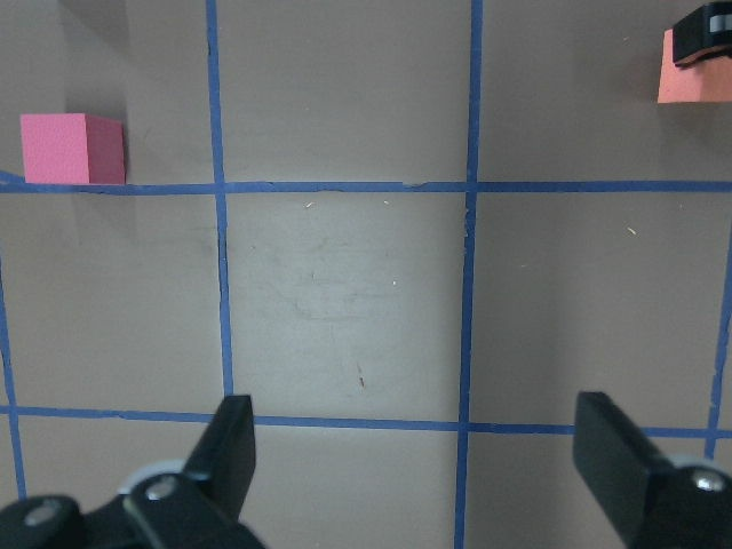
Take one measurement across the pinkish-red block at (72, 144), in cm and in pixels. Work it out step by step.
Actual size ≈ 5.9 cm
Edges: (72, 113), (72, 183)
Apparent size = 183 - 113 = 70 px
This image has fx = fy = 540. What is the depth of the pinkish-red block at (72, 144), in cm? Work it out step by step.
Depth = focal length × actual size / apparent size = 540 × 5.9 / 70 = 45.5 cm
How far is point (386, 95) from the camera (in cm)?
49.1
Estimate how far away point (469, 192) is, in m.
0.50
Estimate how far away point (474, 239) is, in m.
0.51
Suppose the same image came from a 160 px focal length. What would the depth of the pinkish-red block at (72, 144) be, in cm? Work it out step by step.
Depth = focal length × actual size / apparent size = 160 × 5.9 / 70 = 13.5 cm
